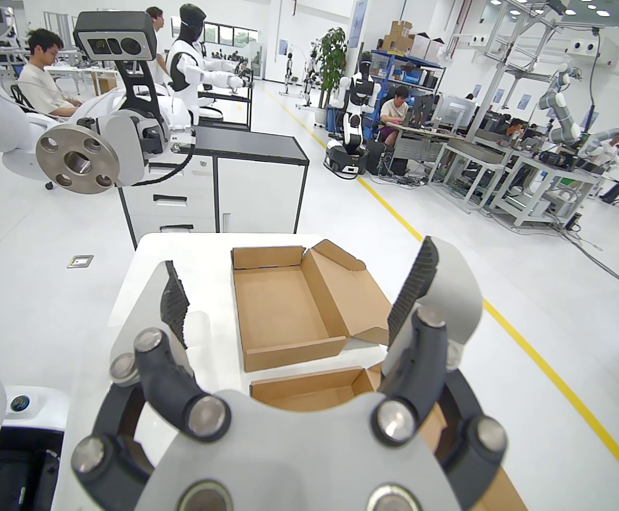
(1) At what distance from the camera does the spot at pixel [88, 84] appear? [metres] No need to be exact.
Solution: 4.12m
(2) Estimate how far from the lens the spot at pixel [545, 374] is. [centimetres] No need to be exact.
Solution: 152cm
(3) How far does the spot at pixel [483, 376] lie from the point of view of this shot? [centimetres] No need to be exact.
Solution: 142cm
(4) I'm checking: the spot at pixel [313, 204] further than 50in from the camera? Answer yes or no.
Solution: Yes
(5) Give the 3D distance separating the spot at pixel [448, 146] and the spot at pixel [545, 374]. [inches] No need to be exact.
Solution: 128in
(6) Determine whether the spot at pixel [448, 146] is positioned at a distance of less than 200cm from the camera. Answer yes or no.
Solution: No
